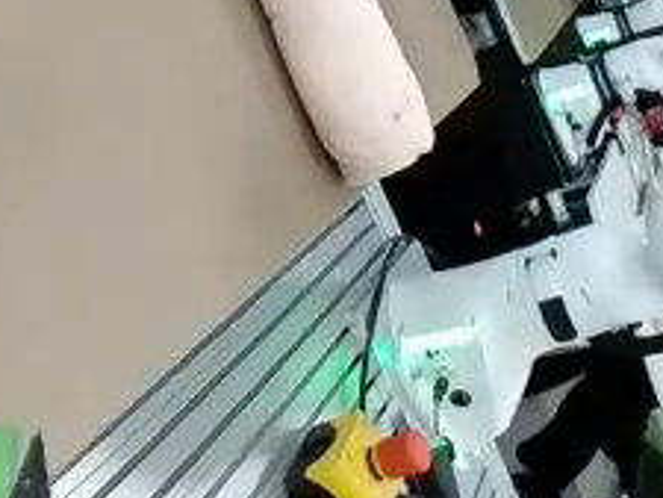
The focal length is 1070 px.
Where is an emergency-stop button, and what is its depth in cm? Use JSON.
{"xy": [369, 458], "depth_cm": 83.1}
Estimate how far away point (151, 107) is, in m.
0.57
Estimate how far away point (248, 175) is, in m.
0.64
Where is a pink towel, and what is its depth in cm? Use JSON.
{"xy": [334, 30], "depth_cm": 71.6}
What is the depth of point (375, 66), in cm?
72.2
